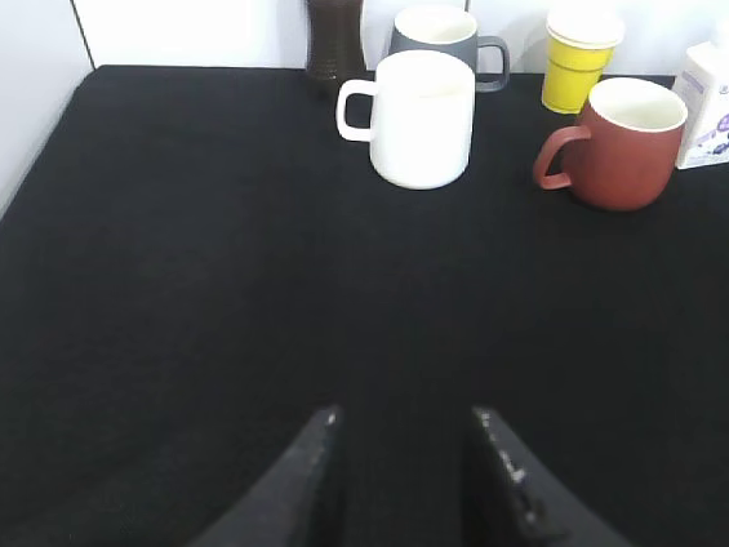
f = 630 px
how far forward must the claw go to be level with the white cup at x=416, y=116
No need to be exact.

approx. 40 cm

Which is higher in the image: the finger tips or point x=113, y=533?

the finger tips

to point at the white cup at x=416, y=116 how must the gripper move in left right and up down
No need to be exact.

right: 2 cm, up: 2 cm

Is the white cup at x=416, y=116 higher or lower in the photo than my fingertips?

higher

